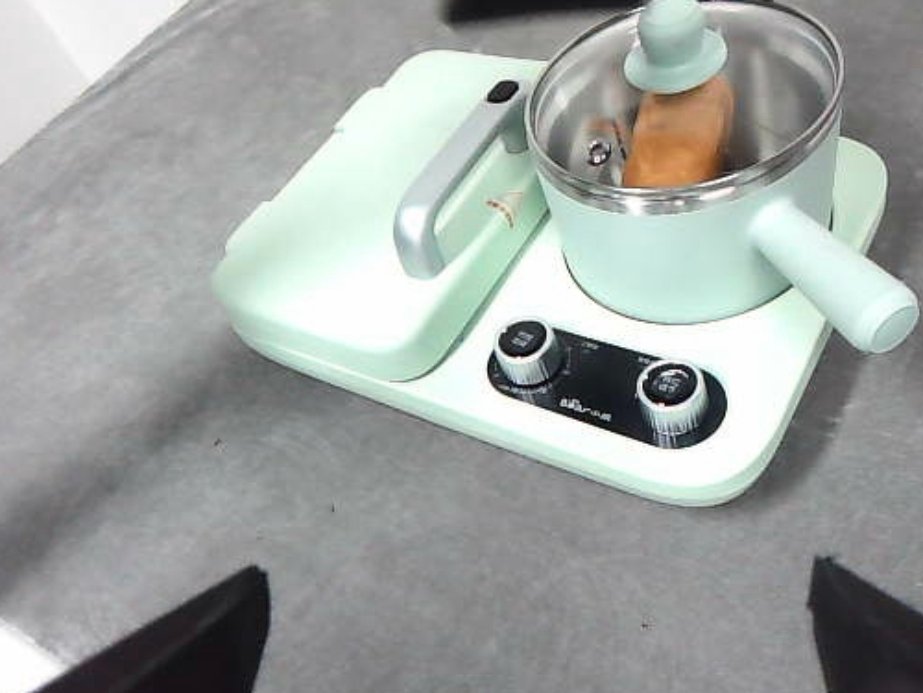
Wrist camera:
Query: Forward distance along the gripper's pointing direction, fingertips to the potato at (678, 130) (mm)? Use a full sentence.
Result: Ignoring sideways offset, the potato at (678, 130) is ahead of the fingertips along the gripper's pointing direction by 322 millimetres.
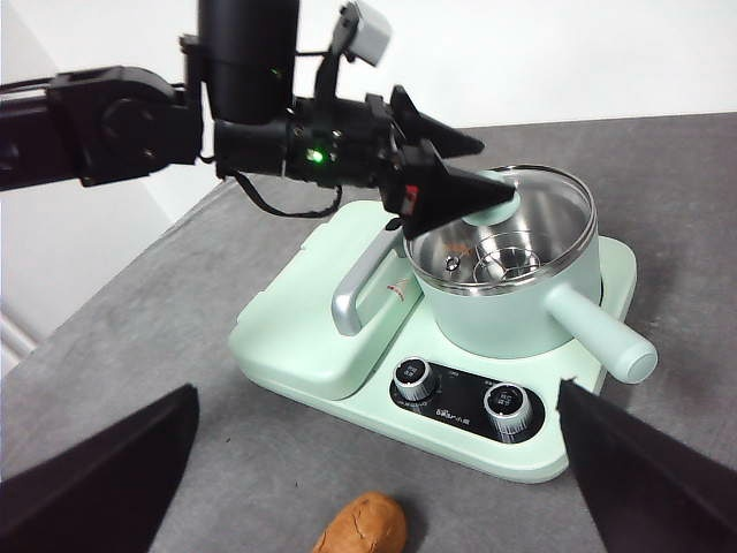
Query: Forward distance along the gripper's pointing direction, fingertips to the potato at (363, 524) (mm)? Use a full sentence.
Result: Ignoring sideways offset, the potato at (363, 524) is ahead of the fingertips along the gripper's pointing direction by 189 millimetres.
